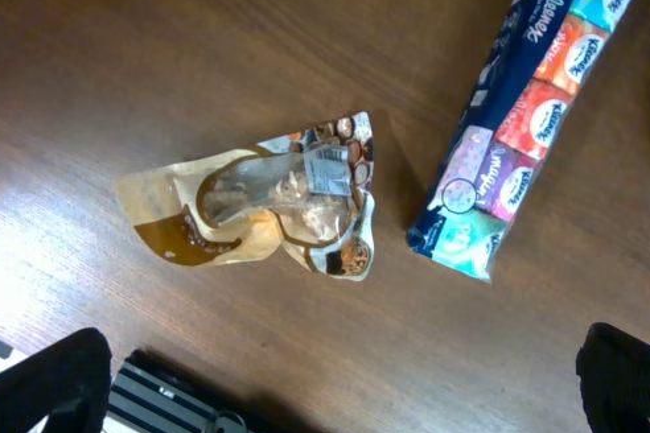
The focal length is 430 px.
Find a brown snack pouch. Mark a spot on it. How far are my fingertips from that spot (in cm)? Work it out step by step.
Where the fingertips would meet: at (360, 352), depth ≈ 9.5 cm
Brown snack pouch: at (276, 193), depth ≈ 35.5 cm
Ahead = object depth - fingertip depth = 35.5 - 9.5 = 26.0 cm
Right of the fingertips ≈ -7.2 cm
Down from the fingertips ≈ -4.0 cm
Straight-line distance = √(ahead² + right² + down²) = √(26.0² + (-7.2)² + (-4.0)²) = 27.3 cm
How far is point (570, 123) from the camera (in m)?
0.38
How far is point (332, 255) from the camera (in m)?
0.34
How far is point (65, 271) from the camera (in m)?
0.41
